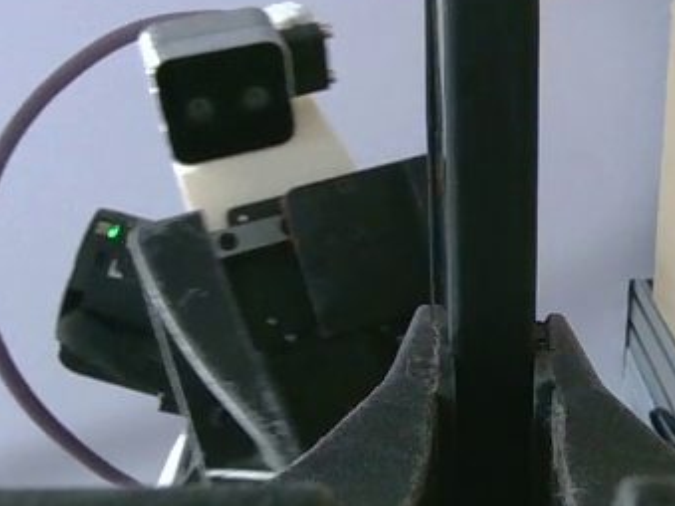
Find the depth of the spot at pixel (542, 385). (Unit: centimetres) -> 10.3 cm
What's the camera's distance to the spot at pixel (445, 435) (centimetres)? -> 9.1 cm
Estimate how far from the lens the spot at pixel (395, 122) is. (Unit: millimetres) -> 688 mm
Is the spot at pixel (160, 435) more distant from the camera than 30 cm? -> Yes
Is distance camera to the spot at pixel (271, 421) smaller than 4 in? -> No
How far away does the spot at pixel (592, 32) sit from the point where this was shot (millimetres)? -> 641 mm
